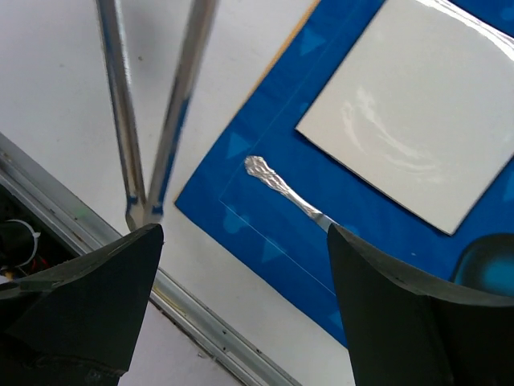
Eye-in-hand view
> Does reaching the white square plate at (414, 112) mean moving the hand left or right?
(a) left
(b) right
(b) right
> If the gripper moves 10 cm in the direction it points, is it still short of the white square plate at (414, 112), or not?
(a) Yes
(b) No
(a) Yes
